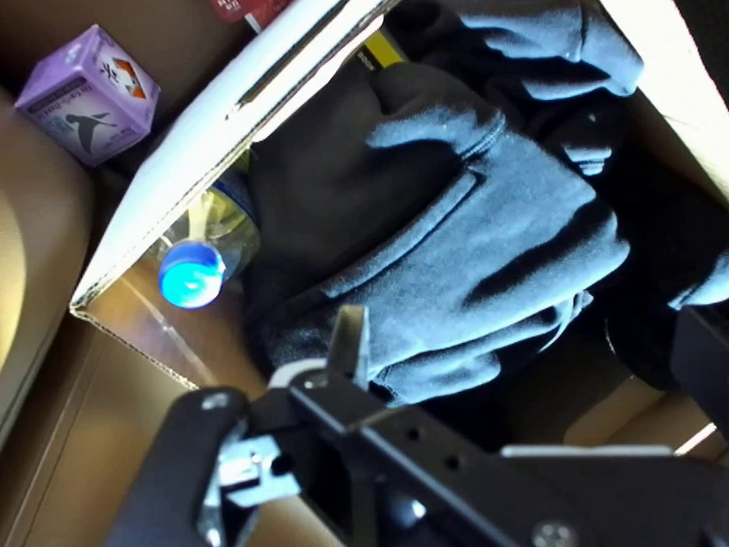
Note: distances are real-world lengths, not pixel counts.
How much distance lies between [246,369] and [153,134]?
23.2 cm

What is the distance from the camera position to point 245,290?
0.382 m

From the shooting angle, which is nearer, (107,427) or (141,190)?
(107,427)

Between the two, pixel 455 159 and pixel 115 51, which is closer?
pixel 455 159

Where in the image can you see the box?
(176, 170)

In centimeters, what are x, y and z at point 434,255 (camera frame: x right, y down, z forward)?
(4.0, -1.1, 32.4)

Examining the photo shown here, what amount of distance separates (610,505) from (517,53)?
32.4 centimetres

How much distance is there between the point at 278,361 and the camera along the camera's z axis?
36.0cm

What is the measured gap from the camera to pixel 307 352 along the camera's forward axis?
0.349 meters

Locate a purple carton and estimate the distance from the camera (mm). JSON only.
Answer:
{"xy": [90, 97], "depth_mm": 413}

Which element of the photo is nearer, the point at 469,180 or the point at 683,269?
the point at 469,180

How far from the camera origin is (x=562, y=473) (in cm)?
9.0

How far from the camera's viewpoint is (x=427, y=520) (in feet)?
0.264

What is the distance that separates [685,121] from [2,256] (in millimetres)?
388

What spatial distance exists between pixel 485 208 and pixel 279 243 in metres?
0.126

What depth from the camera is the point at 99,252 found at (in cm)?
31.4

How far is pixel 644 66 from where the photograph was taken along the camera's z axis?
33.3cm

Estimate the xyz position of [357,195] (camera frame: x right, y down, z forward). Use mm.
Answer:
(-4, -45, 327)

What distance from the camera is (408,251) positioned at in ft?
1.063
